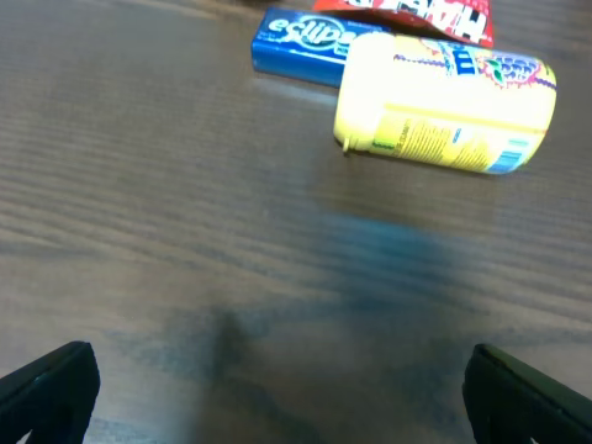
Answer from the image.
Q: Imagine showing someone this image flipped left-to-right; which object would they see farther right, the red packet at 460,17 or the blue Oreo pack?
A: the blue Oreo pack
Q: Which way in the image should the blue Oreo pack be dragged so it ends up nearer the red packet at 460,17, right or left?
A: right
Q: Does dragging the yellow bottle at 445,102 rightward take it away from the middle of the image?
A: yes
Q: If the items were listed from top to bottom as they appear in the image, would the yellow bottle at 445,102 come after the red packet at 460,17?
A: yes
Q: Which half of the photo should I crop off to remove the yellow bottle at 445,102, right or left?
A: right
